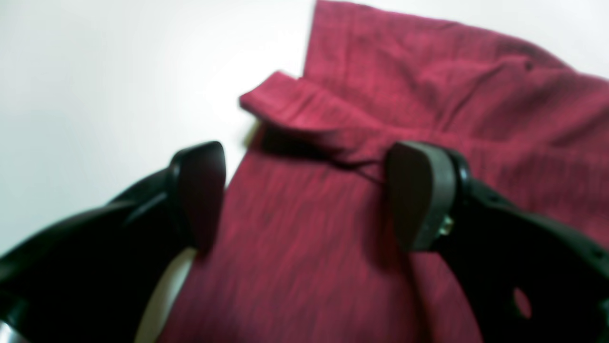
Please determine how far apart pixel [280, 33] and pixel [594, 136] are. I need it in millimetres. Around 179 mm, point to point.
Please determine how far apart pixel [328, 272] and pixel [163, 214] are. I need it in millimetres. Around 75 mm, point to point.
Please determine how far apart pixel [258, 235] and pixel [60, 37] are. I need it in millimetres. Around 163 mm, point to point.
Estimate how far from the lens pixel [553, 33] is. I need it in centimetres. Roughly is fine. Somewhere near 16 cm.
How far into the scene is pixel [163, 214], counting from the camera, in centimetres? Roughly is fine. Roughly 7 cm from the viewpoint.
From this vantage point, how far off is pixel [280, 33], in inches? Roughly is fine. Roughly 6 in.
